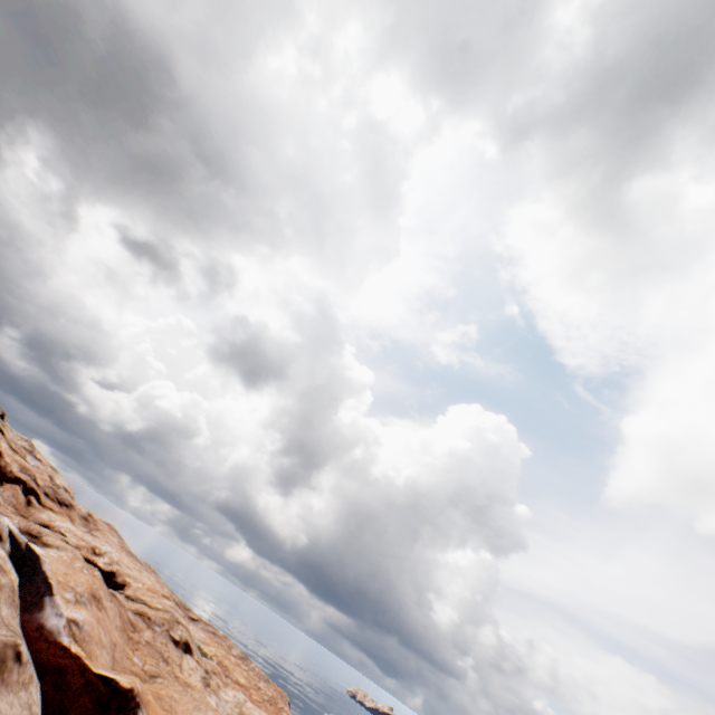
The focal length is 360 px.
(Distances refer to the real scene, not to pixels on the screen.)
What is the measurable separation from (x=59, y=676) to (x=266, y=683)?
40514mm

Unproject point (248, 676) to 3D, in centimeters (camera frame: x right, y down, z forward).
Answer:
(-1443, 4227, 4738)

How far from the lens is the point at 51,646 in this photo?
763 inches

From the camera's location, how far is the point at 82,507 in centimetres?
4762

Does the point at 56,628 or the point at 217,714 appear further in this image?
the point at 217,714

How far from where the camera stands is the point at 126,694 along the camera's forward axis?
19375mm

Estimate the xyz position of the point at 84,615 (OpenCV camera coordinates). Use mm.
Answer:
(-17156, 16173, 22453)

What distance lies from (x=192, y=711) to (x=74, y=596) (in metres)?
11.6

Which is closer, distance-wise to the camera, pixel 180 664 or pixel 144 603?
pixel 180 664

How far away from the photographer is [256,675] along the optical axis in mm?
49094

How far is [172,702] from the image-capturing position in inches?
949

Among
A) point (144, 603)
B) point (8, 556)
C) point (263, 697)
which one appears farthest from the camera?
point (263, 697)

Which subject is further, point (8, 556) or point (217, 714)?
point (217, 714)

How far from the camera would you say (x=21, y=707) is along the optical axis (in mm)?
14648

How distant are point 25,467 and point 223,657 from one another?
114ft

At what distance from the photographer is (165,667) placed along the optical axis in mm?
27844

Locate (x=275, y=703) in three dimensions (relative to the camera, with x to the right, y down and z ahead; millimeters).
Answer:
(-10472, 44098, 45594)

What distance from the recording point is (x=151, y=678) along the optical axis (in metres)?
25.6

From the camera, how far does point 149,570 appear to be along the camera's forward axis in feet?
172

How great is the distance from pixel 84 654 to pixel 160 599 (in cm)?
1755

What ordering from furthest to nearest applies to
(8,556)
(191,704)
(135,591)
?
(135,591)
(191,704)
(8,556)

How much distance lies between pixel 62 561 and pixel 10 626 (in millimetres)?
8473

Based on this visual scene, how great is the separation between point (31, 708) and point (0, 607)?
4.73 m
